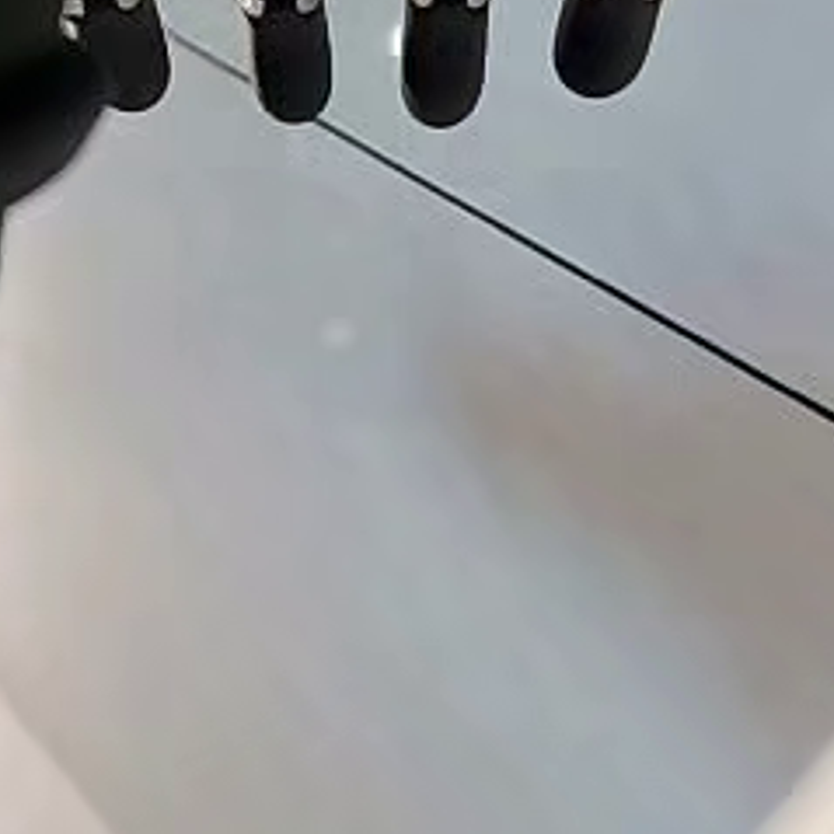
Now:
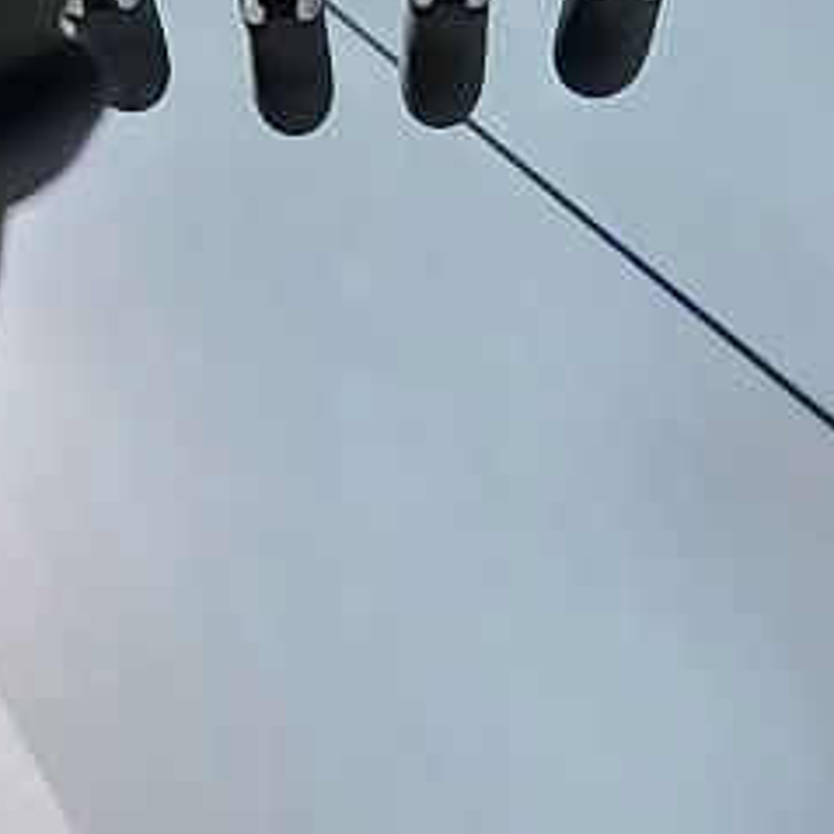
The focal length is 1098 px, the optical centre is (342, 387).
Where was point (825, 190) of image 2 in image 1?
[745, 185]
